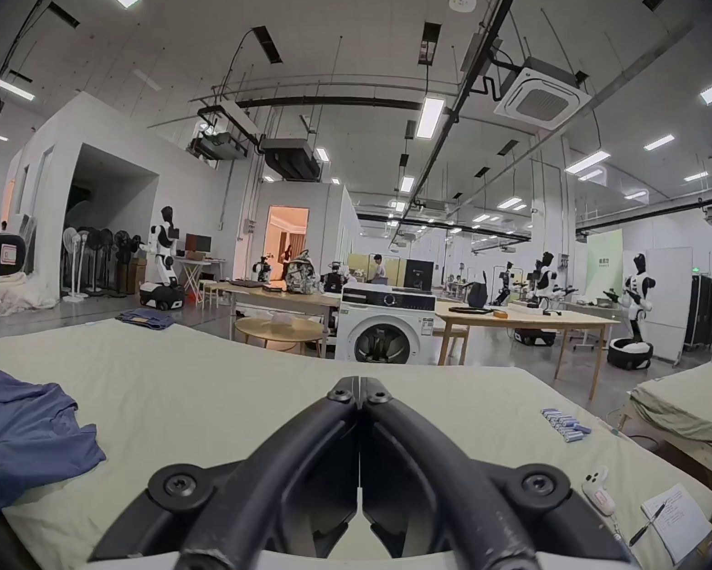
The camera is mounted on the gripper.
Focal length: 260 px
**Question:** please estimate depth for the surface at (269, 121)
(Unit: feet)
**Answer:** about 18.7 feet

**Question:** Measure how far the surface at (269, 121) and the surface at (535, 167) are from each other. (Unit: feet)
**Answer:** about 24.4 feet

**Question:** which is nearer, the surface at (164, 228) or the surface at (389, 377)
**Answer:** the surface at (389, 377)

